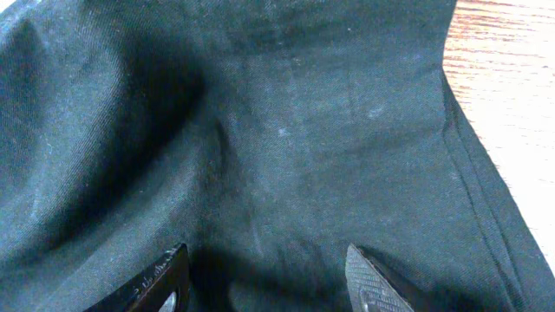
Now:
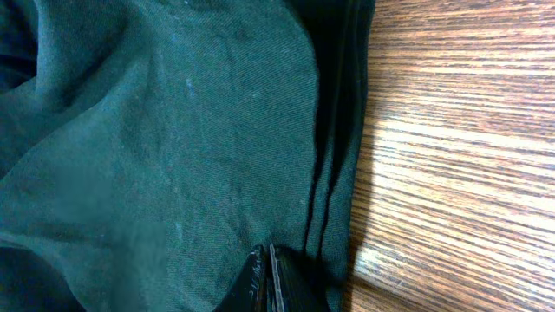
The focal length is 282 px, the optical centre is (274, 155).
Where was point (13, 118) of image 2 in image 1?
out of view
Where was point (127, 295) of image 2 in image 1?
out of view
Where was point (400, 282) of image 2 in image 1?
out of view
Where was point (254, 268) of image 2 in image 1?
on the gripper
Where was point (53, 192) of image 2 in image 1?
out of view
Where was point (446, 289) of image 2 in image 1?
out of view
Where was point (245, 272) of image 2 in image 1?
on the gripper
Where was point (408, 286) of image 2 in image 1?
out of view
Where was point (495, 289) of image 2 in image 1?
out of view
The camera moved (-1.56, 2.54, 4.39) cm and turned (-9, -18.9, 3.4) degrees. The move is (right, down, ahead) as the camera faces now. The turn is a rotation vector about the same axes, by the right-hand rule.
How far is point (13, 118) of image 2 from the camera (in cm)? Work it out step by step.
In image 1: out of view, so can't triangulate
Depth by eye ≈ 18.7 cm
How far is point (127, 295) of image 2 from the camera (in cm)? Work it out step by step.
In image 1: out of view, so can't triangulate
Depth by eye ≈ 14.4 cm
